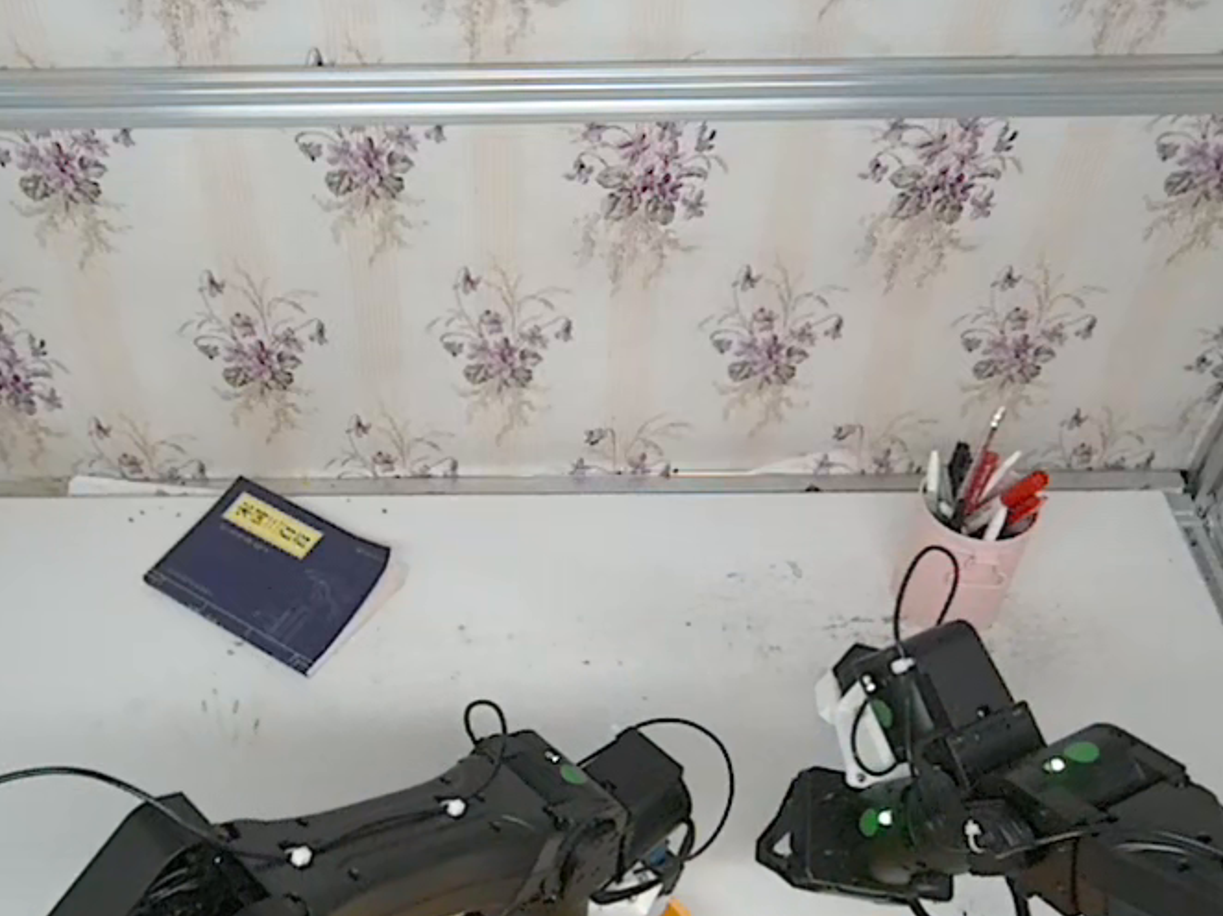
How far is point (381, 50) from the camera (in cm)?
97.3
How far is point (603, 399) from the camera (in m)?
1.198
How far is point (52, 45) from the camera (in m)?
0.959
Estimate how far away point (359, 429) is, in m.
1.225
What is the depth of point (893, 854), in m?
0.726
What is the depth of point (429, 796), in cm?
62.3
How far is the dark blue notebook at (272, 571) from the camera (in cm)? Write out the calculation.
Endpoints: (235, 634), (308, 508)
True span: about 12.8 cm
Span in pixels = sqrt((308 - 235)^2 + (634 - 508)^2) = 146 px
Focal length: about 1350 px
Depth = focal length * true span / span in pixels = 1350 * 12.8 / 146 = 118.4 cm
